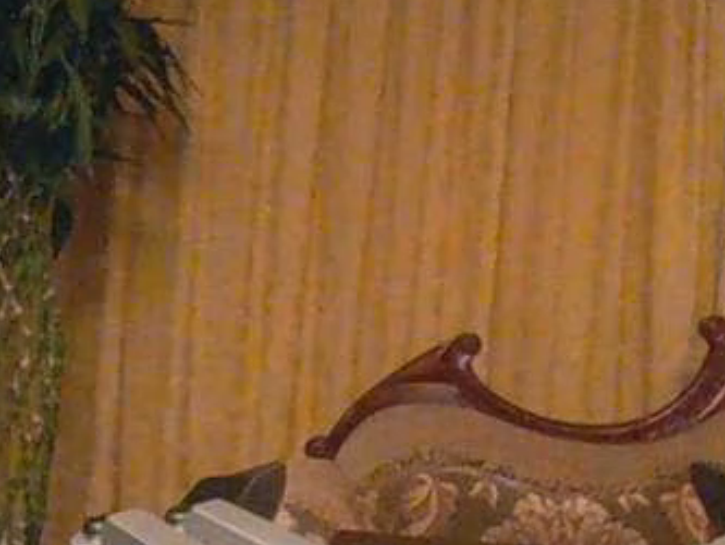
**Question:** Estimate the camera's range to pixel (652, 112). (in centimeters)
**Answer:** 235.8 cm.

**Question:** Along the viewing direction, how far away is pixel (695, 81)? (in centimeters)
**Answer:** 234.0 cm.

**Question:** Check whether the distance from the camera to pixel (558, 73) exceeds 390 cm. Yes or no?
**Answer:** No.

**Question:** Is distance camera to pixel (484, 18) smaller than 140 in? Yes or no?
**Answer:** Yes.

